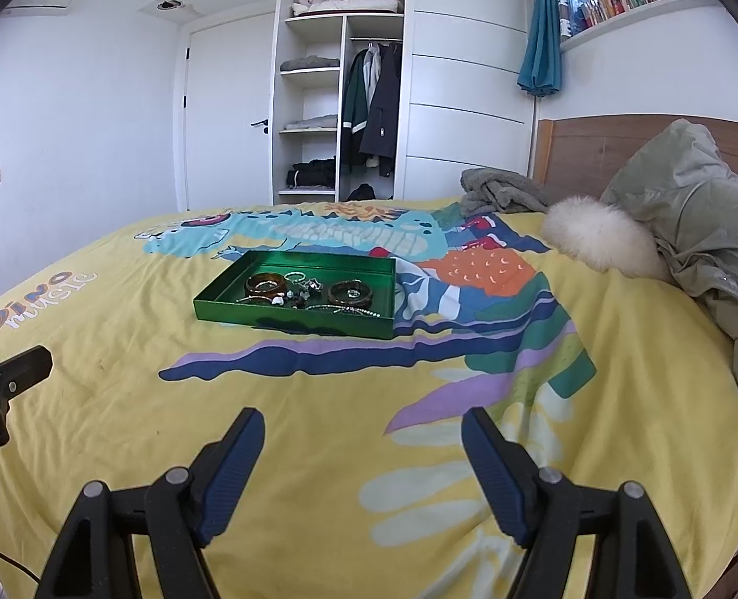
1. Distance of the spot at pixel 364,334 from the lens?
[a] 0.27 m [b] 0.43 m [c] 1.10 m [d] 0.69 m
[b] 0.43 m
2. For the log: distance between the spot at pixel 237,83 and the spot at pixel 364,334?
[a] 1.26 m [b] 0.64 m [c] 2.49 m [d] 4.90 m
[c] 2.49 m
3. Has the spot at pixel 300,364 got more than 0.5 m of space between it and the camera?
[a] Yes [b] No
[b] No
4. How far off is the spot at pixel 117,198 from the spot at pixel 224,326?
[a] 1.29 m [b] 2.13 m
[b] 2.13 m
